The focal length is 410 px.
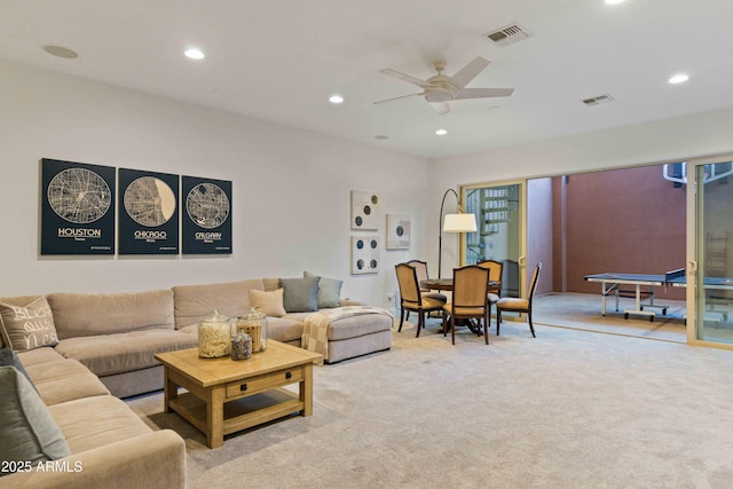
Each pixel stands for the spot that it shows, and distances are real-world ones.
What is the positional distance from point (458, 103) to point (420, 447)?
3627 mm

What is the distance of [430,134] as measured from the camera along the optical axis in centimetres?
600

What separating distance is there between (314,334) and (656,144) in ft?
16.0

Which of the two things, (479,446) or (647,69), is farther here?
(647,69)

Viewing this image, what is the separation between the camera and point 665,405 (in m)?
3.13

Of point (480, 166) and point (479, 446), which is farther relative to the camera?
point (480, 166)

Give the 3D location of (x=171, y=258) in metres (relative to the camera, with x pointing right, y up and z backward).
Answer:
(-2.14, -0.15, -4.52)

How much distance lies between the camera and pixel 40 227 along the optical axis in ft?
12.2

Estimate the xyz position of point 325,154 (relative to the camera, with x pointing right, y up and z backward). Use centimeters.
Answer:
(-59, 132, -602)

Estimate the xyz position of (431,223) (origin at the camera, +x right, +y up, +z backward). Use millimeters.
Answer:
(1194, 381, -7629)

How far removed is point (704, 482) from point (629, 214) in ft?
29.0

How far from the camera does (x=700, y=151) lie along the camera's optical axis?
4926mm

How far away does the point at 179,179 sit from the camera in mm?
4566

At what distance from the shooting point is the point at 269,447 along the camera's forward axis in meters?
2.52

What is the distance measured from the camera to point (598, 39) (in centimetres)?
319

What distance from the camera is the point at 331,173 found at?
6094mm

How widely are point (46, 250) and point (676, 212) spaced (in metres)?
10.9

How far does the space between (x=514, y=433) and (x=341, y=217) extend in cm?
411

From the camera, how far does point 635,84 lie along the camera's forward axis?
161 inches

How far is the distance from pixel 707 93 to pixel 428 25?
338 cm

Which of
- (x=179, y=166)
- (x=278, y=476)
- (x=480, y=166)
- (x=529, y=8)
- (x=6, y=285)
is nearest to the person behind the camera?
(x=278, y=476)

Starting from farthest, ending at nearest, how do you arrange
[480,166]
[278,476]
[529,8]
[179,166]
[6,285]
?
[480,166] → [179,166] → [6,285] → [529,8] → [278,476]

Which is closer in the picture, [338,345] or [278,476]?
[278,476]
